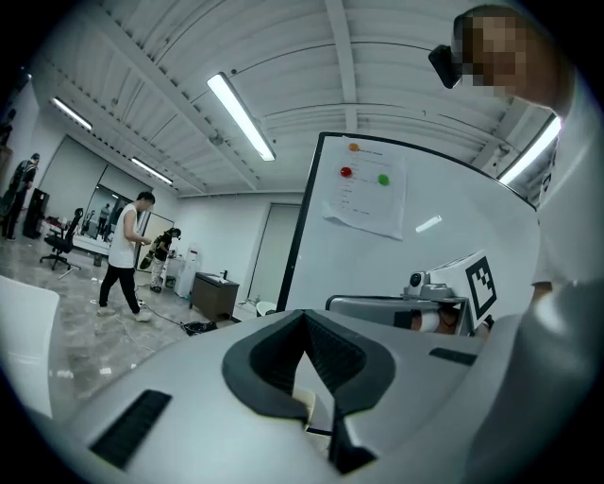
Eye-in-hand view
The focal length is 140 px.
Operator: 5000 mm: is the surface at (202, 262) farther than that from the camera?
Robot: No.
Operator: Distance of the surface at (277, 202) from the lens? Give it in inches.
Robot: 120 in.
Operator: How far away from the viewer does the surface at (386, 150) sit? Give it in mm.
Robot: 374 mm.
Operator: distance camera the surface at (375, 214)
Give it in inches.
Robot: 13 in.
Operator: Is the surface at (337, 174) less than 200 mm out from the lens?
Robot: No.
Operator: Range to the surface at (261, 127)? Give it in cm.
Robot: 161 cm.
